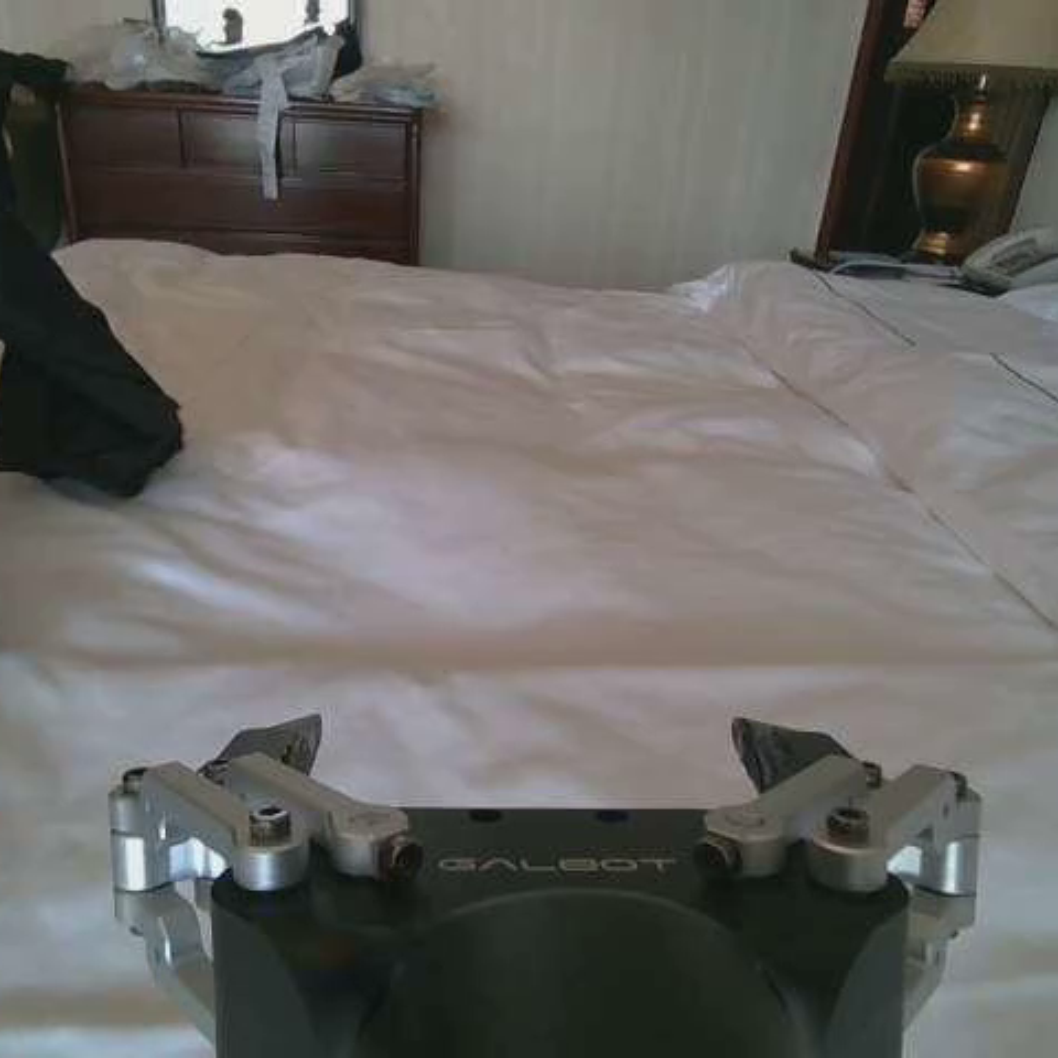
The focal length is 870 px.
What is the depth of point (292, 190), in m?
2.84
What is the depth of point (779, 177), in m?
3.34
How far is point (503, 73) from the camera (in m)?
3.15
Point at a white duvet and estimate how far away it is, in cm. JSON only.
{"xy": [523, 530], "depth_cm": 59.1}
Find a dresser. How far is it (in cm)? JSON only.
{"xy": [159, 164], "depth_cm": 278.5}
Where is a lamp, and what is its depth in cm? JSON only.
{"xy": [977, 49], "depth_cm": 190.8}
